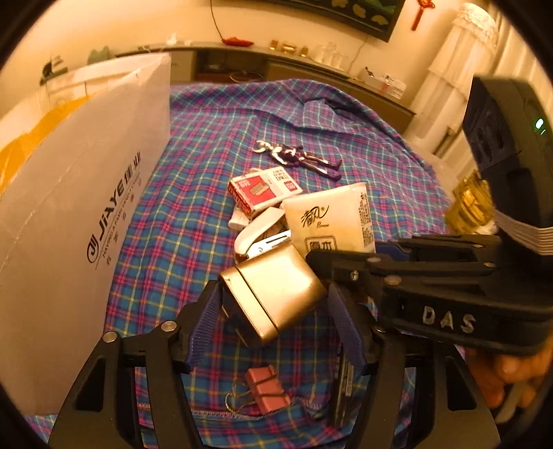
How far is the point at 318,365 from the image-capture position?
0.444 ft

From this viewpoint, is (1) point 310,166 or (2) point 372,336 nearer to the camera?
(2) point 372,336

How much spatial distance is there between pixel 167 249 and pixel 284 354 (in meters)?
0.124

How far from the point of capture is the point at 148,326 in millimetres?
122

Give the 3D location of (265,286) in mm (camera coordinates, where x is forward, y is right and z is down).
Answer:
(110, -4, 30)

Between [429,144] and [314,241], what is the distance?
1960 mm

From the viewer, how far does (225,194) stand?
0.692 feet

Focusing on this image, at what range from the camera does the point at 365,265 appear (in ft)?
0.297

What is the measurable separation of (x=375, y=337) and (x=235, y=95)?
0.412 metres

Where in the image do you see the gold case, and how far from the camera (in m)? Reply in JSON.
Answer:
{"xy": [272, 294], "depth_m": 0.109}

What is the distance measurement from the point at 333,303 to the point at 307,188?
0.168 m

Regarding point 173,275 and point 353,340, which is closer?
point 353,340

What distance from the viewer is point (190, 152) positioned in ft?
0.797

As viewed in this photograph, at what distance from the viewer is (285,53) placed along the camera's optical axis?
1165 millimetres

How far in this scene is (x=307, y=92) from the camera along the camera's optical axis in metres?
0.395

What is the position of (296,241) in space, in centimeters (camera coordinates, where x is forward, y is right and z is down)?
(13.3, 1.4, 0.8)

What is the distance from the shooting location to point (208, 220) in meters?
0.189

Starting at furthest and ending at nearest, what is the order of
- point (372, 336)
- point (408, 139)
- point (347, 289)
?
point (408, 139) > point (347, 289) > point (372, 336)
